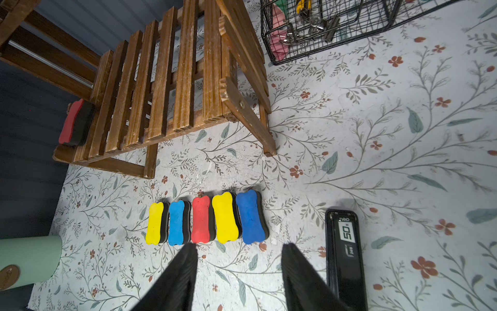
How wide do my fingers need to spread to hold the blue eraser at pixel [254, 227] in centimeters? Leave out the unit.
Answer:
3.5
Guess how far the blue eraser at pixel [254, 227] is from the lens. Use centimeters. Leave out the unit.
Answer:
25.4
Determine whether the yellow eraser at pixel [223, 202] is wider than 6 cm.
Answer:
No
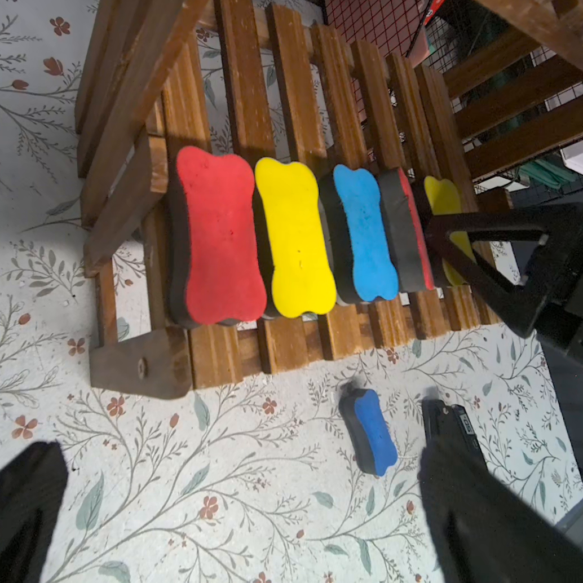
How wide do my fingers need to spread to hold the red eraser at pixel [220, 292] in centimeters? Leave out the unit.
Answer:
3.5
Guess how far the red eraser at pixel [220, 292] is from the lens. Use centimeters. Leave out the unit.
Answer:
14.8
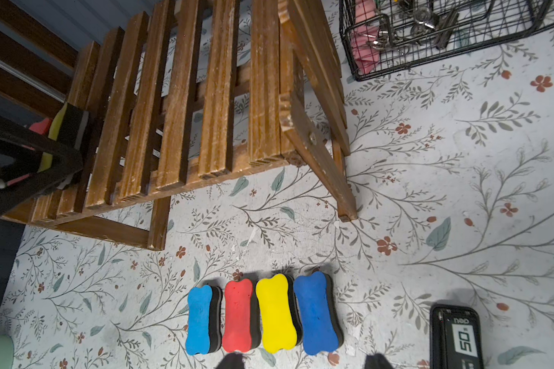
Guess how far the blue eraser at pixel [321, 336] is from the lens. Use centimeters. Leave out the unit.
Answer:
24.4
